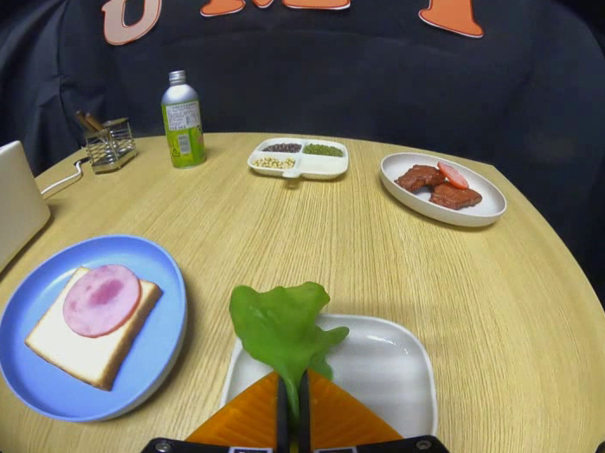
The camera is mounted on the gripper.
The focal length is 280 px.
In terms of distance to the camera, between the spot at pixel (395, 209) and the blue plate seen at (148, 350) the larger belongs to the spot at pixel (395, 209).
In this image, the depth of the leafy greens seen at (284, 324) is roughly 15.2 cm.
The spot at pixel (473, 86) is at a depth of 50.5 cm.
